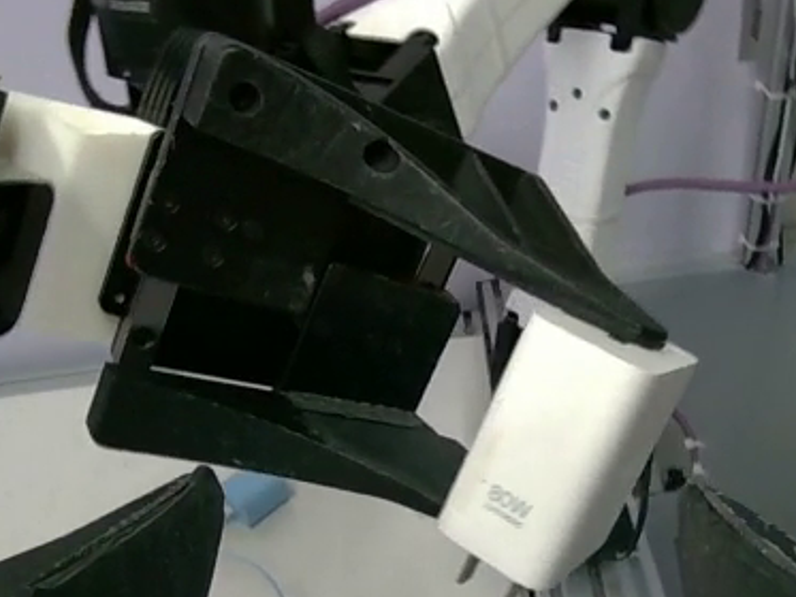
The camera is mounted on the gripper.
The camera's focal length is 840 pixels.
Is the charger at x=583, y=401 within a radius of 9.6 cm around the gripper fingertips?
yes
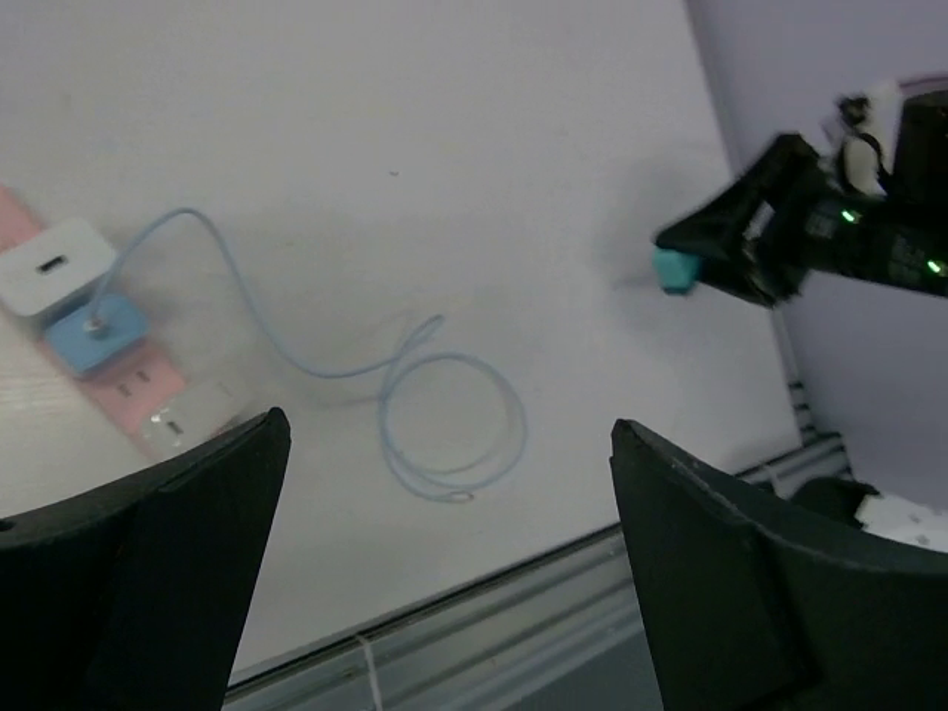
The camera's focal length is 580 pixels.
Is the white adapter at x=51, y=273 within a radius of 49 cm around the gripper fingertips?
yes
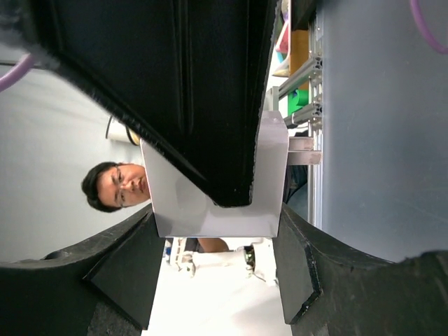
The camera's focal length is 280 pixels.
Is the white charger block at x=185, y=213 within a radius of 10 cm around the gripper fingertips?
yes
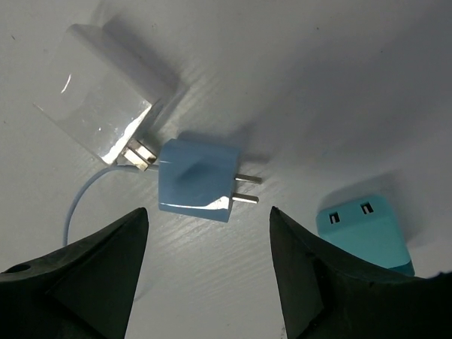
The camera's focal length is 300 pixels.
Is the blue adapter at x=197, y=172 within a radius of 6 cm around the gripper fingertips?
yes
